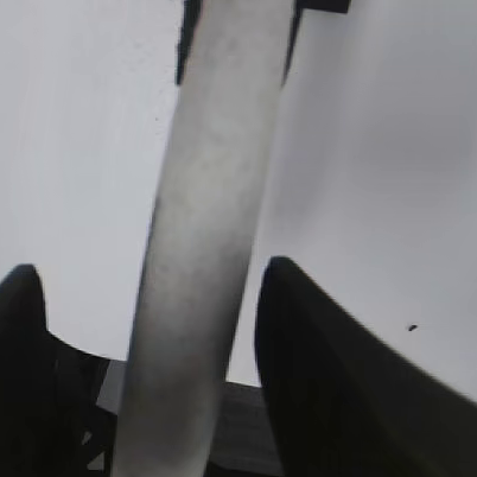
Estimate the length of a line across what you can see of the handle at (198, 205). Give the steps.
Actual size: about 1.6 cm
Edges: (157, 198), (258, 217)
Apparent size = sqrt((258 - 157)^2 + (217 - 198)^2) = 103 px
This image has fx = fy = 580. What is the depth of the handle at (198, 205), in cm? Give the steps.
Distance = focal length * actual size / apparent size = 580 * 1.6 / 103 = 9.0 cm
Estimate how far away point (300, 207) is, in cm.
24.6
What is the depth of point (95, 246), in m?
0.269
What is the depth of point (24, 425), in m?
0.104
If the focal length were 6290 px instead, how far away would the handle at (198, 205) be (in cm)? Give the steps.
Distance = focal length * actual size / apparent size = 6290 * 1.6 / 103 = 97.7 cm
